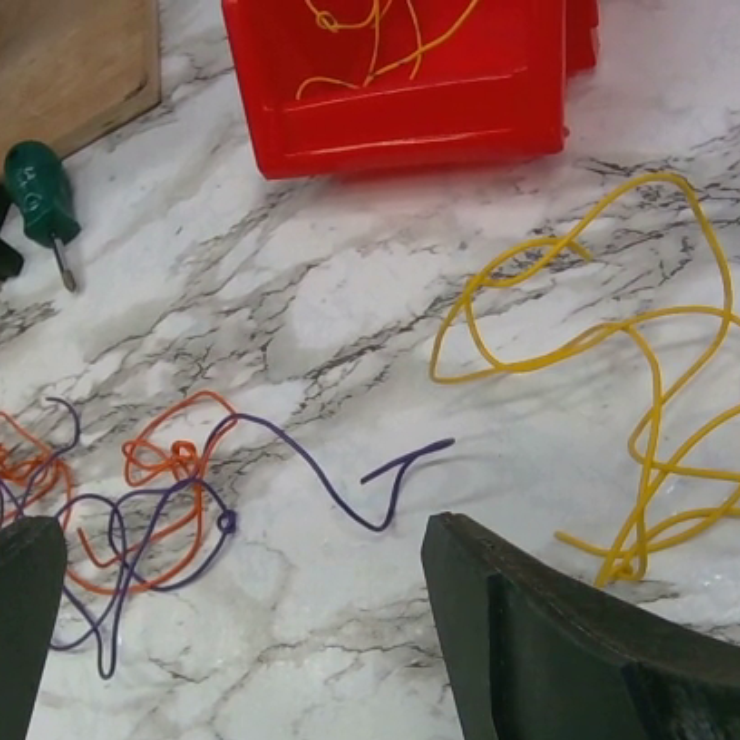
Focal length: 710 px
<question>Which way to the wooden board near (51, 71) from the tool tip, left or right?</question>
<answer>left</answer>
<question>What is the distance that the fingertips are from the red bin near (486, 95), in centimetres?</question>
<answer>17.8</answer>
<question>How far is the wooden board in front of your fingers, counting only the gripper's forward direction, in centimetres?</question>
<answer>37.3</answer>
